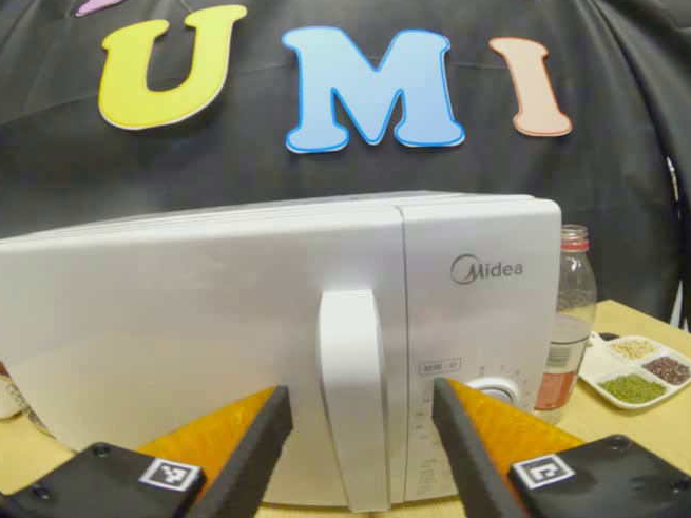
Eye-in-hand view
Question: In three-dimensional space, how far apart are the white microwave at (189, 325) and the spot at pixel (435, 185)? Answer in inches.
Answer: 23.4in

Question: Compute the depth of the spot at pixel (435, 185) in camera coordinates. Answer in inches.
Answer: 25.4in

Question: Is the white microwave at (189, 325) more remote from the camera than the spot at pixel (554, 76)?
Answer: No

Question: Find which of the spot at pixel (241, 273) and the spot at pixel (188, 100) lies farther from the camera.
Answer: The spot at pixel (188, 100)

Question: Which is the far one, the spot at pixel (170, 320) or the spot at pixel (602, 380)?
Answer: The spot at pixel (602, 380)

